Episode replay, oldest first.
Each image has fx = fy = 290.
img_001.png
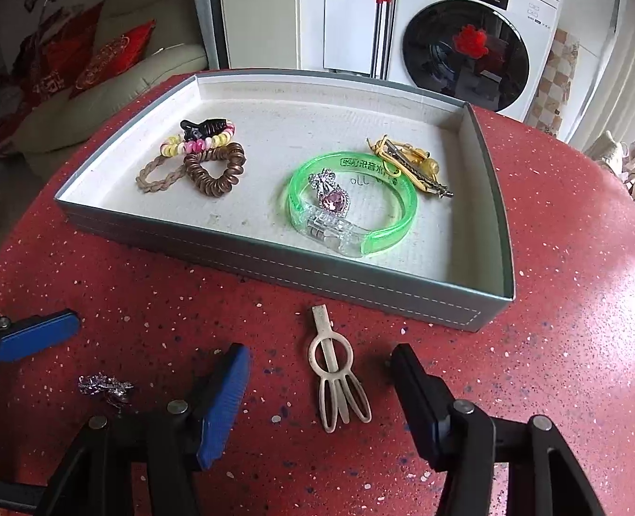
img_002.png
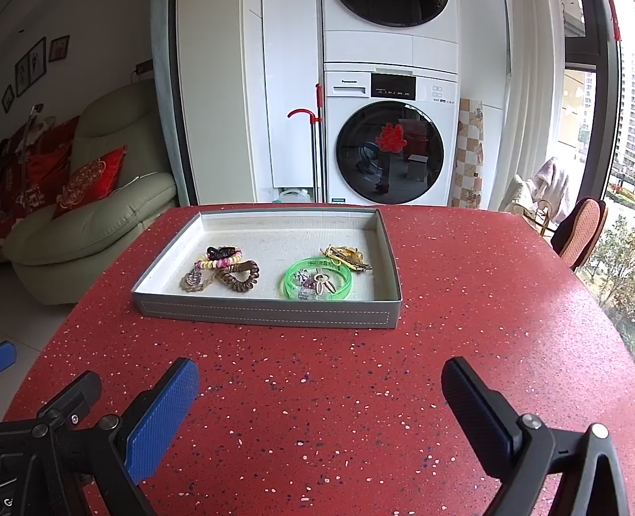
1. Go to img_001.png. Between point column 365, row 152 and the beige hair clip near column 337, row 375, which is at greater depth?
point column 365, row 152
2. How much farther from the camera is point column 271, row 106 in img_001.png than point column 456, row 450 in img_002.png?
3.8 inches
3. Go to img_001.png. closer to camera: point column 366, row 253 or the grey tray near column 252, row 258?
the grey tray near column 252, row 258
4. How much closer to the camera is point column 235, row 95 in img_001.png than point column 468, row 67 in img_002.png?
31.3 inches
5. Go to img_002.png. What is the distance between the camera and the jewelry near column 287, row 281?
about 12.7 inches
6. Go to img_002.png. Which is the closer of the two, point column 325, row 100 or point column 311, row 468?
point column 311, row 468
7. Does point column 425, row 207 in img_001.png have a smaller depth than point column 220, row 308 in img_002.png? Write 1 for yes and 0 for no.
1
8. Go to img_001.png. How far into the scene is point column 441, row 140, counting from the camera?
about 8.9 inches
